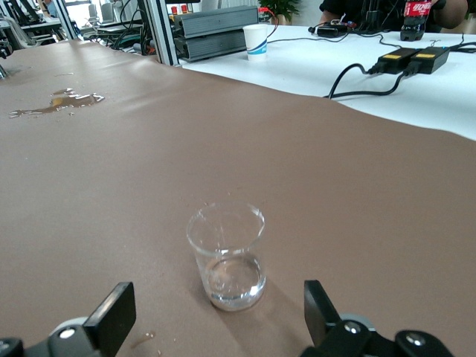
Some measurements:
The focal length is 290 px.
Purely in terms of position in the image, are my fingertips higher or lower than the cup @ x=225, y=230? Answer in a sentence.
In the image, the fingertips appear lower than the cup @ x=225, y=230.
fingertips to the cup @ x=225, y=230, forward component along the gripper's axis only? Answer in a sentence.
Moving straight along its axis, the tool tip reaches the level of the cup @ x=225, y=230 after 73 mm.
